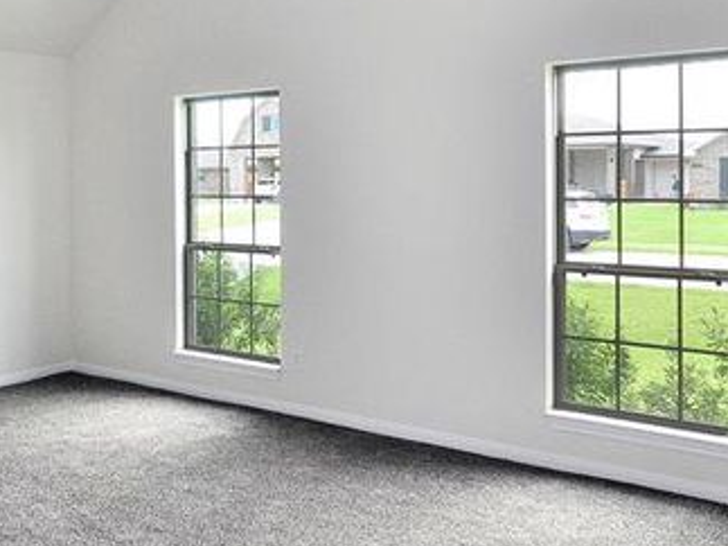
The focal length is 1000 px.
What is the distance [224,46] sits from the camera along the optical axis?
237 inches

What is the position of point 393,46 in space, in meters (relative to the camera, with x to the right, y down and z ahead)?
(0.14, -1.21, 5.42)

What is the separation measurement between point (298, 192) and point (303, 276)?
18.9 inches

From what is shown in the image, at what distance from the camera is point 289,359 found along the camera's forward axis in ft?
19.6

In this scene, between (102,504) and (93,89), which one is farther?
(93,89)

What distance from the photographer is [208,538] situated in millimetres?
4089

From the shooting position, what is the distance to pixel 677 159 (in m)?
4.92

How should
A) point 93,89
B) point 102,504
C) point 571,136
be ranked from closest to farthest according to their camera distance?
point 102,504, point 571,136, point 93,89

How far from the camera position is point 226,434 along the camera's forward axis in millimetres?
5553

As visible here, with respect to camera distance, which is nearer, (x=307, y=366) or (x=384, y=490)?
(x=384, y=490)

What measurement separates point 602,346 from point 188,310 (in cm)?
261

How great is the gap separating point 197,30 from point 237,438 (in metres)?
2.51

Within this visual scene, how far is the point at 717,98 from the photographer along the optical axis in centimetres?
481

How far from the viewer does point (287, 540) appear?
4.13m

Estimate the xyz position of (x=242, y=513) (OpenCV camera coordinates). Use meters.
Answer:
(-0.54, 1.02, 4.39)

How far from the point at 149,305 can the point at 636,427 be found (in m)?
3.03

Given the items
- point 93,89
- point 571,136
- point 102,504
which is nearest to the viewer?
point 102,504

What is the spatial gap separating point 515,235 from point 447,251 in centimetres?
36

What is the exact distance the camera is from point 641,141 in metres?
4.99

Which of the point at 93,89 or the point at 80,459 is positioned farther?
the point at 93,89

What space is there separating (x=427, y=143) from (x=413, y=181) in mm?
214

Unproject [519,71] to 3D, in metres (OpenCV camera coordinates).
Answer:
(0.72, -1.00, 5.11)

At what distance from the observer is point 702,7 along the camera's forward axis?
4.68 meters
